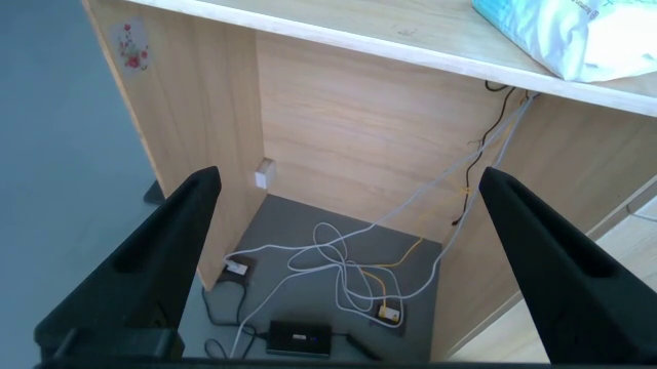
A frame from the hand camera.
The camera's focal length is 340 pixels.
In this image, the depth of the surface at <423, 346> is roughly 1.035 m.
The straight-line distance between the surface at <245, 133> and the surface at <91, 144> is 0.865 m.
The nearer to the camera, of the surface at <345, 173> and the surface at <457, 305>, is the surface at <457, 305>.
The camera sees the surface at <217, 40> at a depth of 0.732 m.
